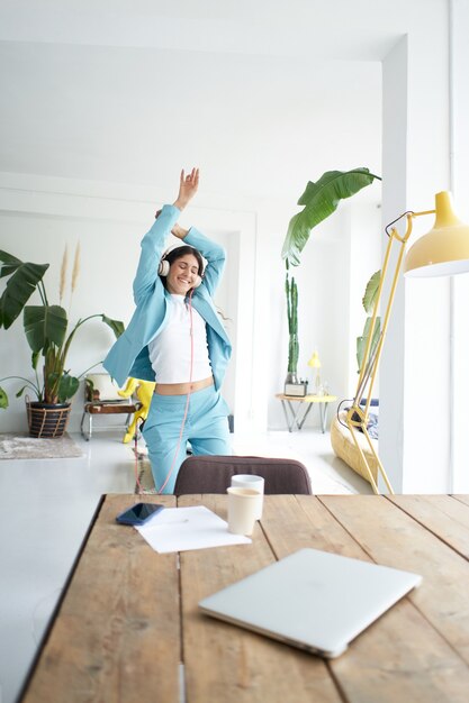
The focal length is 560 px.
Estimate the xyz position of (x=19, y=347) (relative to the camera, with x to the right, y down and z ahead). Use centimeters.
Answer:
(-246, -5, 638)

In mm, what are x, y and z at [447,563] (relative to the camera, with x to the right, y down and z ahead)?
(385, 384, 1008)

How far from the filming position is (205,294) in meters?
2.59

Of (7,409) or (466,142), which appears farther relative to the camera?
(7,409)

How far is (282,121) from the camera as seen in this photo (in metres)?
4.62

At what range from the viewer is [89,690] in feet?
1.95

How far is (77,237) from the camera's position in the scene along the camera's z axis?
6.51m

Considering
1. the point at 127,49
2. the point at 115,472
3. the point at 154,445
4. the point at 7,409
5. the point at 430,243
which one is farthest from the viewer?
the point at 7,409

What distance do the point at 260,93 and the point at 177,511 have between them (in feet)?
12.1

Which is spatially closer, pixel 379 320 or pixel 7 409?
pixel 379 320

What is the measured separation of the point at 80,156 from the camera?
5.47 m

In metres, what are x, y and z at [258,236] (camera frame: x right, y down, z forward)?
(0.28, -1.38, 6.67)

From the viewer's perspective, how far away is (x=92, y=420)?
21.6 feet

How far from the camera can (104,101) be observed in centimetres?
432

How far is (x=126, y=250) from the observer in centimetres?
666

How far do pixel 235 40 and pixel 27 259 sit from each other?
448cm

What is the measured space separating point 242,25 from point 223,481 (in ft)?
6.77

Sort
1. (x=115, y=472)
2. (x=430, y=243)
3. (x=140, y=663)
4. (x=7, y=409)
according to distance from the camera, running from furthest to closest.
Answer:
1. (x=7, y=409)
2. (x=115, y=472)
3. (x=430, y=243)
4. (x=140, y=663)

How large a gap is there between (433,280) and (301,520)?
156 centimetres

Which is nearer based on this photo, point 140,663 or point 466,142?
point 140,663

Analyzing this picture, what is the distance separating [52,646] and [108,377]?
5.74m

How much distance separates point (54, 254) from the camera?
6.45 m

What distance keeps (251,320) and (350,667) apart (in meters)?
6.08
